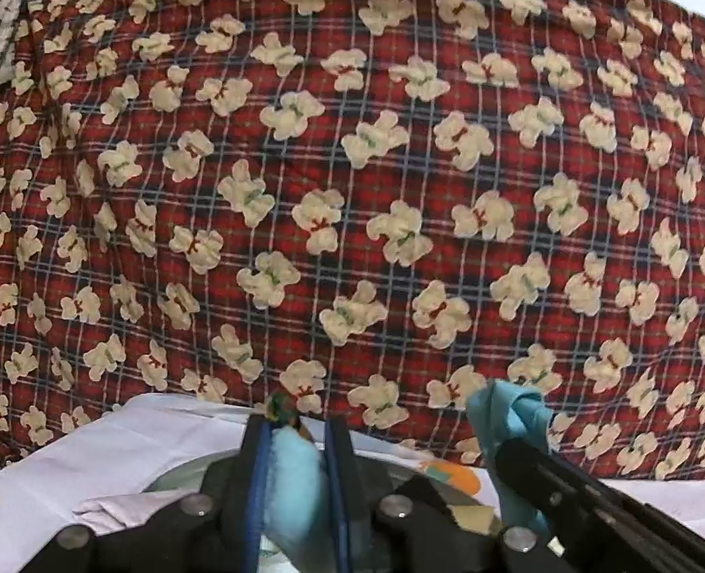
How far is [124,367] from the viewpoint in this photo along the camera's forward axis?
55.1 cm

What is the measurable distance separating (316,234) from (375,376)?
0.601 feet

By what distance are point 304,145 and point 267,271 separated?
0.16 meters

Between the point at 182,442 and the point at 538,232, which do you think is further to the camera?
the point at 538,232

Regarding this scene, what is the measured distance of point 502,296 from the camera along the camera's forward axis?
0.46 metres

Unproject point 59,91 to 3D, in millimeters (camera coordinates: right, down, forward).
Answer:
(-464, -343, 483)

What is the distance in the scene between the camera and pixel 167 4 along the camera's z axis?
490 millimetres

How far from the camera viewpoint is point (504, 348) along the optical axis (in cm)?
46.4

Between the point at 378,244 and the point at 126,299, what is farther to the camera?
the point at 126,299

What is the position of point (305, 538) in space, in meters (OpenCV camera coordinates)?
(-0.010, 0.063, 0.087)

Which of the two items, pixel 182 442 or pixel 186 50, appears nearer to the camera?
pixel 182 442

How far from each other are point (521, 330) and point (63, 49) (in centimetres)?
85.3

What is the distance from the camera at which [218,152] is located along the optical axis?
1.568 feet

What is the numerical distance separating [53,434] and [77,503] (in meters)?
0.42

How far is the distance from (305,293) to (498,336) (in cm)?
23.8

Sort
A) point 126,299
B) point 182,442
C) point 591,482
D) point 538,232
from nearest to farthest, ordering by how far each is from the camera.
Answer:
point 591,482 < point 182,442 < point 538,232 < point 126,299

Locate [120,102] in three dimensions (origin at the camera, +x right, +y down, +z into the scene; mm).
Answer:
(-334, -288, 490)

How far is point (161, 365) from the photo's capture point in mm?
549

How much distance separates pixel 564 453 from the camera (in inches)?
19.07

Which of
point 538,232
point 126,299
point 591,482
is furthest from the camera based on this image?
point 126,299

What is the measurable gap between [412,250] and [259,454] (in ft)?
1.28

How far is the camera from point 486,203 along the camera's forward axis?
1.488 ft

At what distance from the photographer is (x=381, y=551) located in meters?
0.07
